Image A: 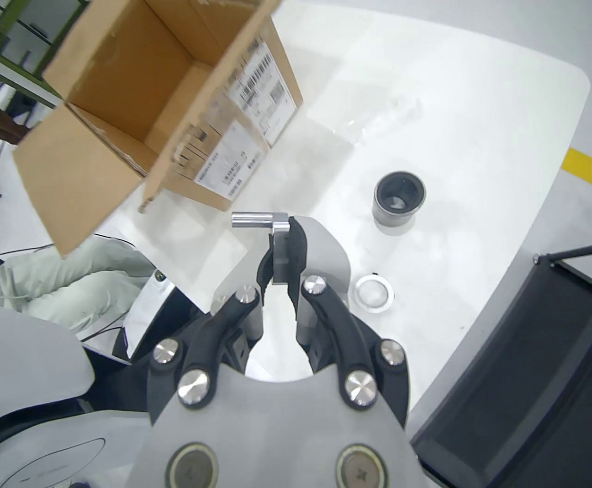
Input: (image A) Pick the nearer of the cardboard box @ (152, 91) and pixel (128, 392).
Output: cardboard box @ (152, 91)
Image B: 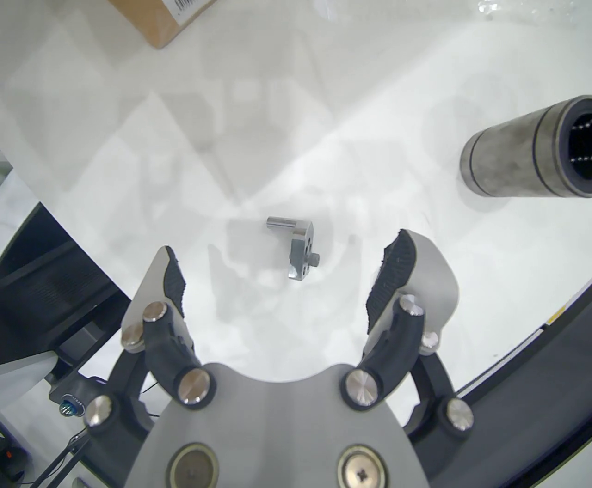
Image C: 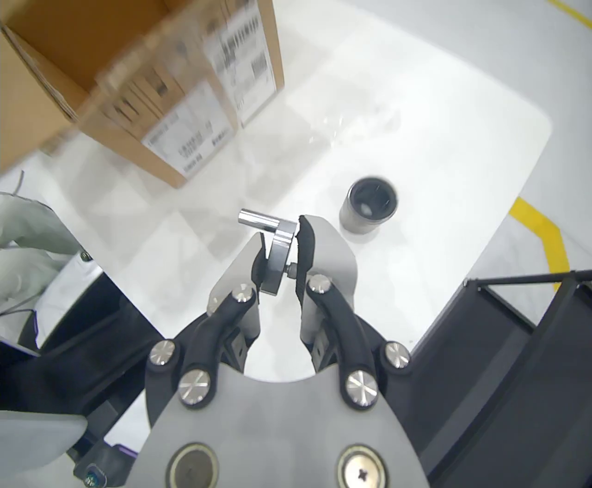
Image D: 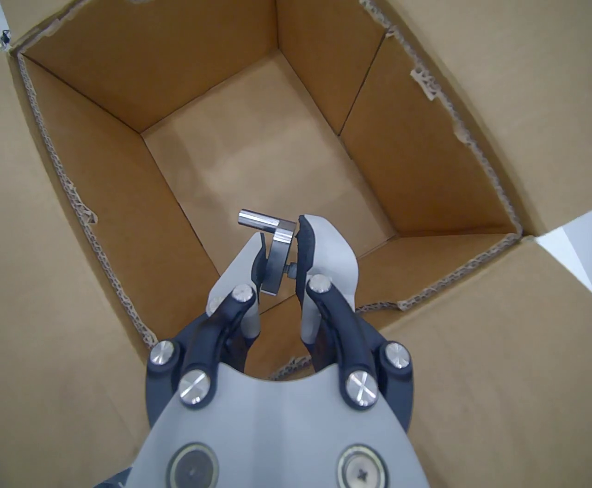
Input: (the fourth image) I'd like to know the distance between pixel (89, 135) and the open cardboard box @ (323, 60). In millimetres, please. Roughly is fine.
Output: 225
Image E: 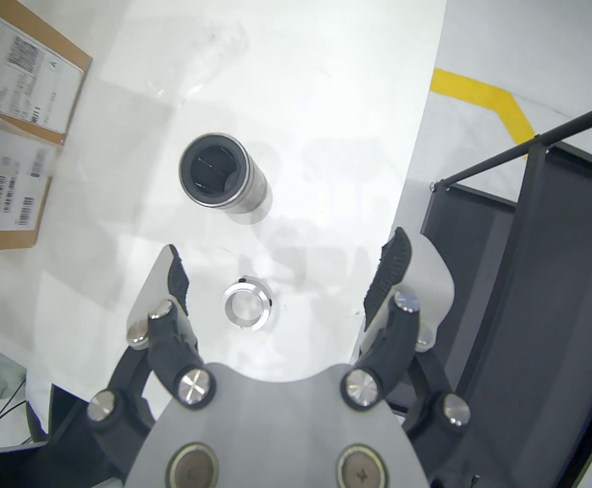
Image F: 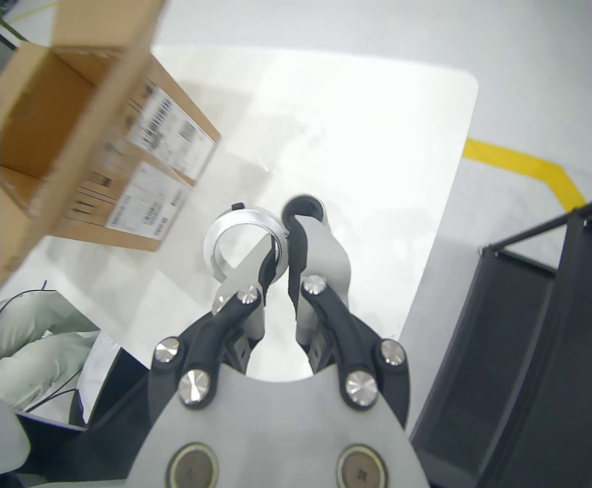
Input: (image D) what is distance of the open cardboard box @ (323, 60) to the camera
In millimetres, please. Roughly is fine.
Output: 204
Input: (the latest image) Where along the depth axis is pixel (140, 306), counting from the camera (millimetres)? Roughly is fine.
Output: 365
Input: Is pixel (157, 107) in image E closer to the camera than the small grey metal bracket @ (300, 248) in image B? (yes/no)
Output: No.
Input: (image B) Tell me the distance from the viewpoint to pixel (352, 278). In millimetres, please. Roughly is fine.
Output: 179
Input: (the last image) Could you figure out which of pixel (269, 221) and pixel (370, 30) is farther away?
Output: pixel (370, 30)
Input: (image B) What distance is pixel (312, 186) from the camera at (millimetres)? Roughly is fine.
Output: 169
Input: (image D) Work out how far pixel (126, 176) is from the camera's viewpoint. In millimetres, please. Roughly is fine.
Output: 201
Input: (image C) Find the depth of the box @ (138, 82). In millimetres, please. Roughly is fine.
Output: 185
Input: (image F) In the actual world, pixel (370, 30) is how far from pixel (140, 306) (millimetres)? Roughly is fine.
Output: 1550
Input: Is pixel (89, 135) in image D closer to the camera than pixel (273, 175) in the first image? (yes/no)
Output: Yes.
